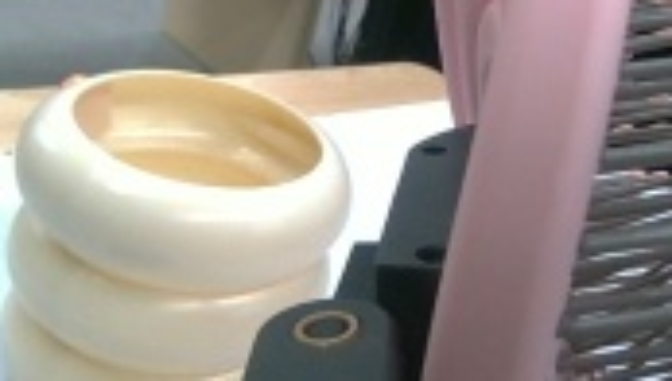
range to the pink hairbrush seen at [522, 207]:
2.5 in
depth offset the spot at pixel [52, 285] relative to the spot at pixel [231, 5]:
-63.6 in
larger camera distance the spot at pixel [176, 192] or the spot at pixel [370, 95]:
the spot at pixel [370, 95]
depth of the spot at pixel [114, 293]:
10.4 in
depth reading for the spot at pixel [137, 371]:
10.9 in
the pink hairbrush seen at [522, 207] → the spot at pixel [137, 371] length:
9.1 in
